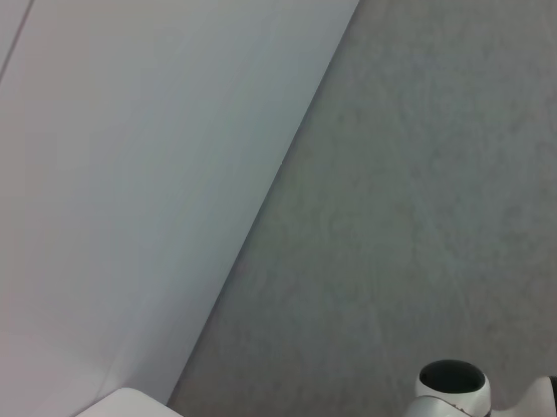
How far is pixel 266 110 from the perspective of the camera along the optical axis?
79.9 centimetres

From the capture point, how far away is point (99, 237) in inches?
21.23

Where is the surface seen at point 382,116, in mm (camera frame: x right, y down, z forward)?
(163, -144, 962)

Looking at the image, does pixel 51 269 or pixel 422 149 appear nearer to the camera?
pixel 51 269

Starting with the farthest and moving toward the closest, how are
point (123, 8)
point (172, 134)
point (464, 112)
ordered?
1. point (464, 112)
2. point (172, 134)
3. point (123, 8)

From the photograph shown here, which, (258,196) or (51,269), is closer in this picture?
(51,269)

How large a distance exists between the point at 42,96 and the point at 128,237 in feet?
0.760

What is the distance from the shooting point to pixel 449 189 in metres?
0.957

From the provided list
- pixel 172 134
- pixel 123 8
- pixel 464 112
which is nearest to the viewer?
pixel 123 8

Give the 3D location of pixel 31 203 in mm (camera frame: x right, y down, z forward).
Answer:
(-171, -3, 425)

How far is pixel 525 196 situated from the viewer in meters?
0.937

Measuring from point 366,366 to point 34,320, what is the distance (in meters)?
0.643

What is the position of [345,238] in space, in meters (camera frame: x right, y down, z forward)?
(0.110, 0.049, 0.998)

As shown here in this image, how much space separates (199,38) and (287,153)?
470 millimetres

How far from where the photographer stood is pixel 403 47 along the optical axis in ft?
3.091

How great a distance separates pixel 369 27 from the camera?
948 mm

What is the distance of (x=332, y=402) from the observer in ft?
3.396

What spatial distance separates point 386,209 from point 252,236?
0.744 ft

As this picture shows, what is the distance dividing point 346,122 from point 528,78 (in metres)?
0.272

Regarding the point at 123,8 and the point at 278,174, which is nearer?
the point at 123,8

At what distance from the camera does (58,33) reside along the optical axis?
0.372 metres

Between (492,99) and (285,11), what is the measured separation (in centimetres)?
39.5

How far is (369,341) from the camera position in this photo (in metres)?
1.011
